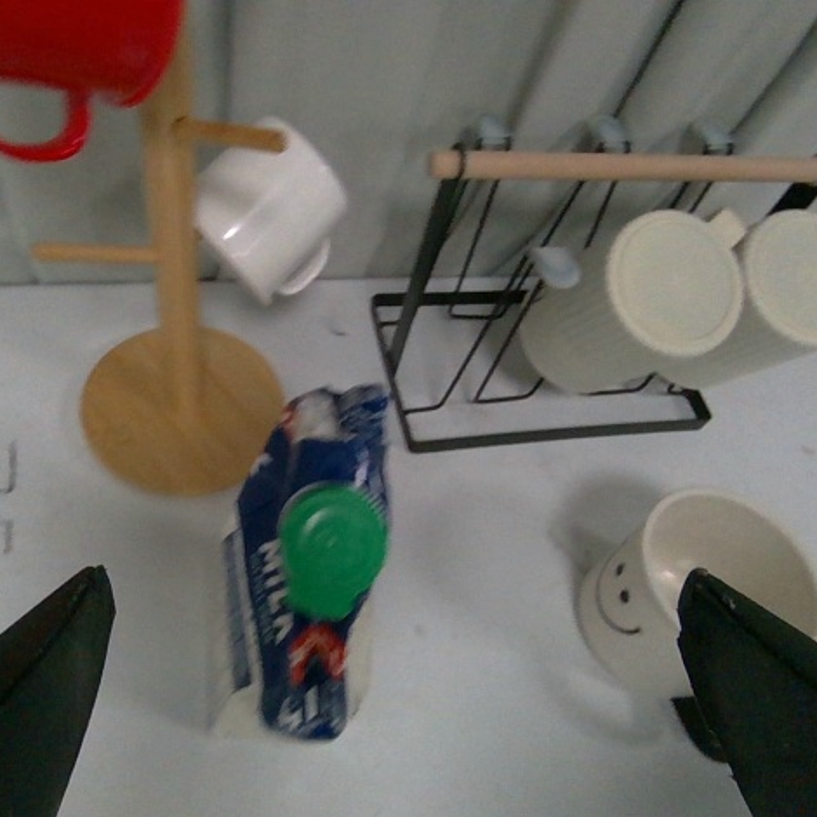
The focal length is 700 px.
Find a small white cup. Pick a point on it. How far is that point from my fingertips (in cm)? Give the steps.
Where the fingertips would meet: at (380, 574), depth ~ 10.2 cm
Small white cup: at (654, 299), depth ~ 32.6 cm
Ahead = object depth - fingertip depth = 32.6 - 10.2 = 22.4 cm
Right of the fingertips ~ 14.9 cm
Down from the fingertips ~ -8.2 cm
Total distance = sqrt(ahead**2 + right**2 + down**2) = sqrt(22.4**2 + 14.9**2 + (-8.2)**2) = 28.1 cm
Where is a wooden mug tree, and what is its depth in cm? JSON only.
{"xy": [183, 400], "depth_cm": 41.0}
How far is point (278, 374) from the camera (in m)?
0.465
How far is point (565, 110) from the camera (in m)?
0.392
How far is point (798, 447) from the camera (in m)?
0.495
